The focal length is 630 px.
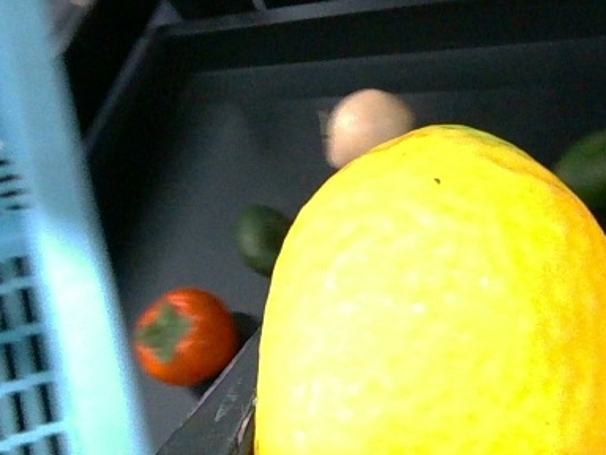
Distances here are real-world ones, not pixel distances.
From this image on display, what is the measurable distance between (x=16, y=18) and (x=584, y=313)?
8.20 inches

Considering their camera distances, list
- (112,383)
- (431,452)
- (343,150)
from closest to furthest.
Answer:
(431,452) < (112,383) < (343,150)

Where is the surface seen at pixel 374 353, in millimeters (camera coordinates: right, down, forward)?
(7, 13, 65)

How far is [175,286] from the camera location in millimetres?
684

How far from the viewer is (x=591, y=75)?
23.32 inches

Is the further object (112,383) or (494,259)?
(112,383)

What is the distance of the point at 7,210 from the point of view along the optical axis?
0.36m

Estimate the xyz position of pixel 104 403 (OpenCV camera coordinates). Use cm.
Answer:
(-5.3, 4.7, 17.8)

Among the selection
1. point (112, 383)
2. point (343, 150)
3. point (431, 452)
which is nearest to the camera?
point (431, 452)

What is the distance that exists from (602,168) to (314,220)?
48.2 cm

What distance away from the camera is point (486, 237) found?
6.6 centimetres

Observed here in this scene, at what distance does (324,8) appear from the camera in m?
0.72

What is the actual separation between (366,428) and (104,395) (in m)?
0.13

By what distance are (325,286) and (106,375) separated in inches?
5.04

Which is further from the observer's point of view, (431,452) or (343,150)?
(343,150)

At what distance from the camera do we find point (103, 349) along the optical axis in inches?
7.19

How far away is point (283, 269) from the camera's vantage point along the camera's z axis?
0.08 m

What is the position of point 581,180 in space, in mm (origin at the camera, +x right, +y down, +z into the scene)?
(231, -38, 498)

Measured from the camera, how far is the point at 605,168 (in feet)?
1.61

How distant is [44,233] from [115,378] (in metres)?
0.05

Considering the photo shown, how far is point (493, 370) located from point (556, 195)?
24mm

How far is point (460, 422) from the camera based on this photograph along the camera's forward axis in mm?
61

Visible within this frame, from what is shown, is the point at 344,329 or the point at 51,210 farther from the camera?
the point at 51,210
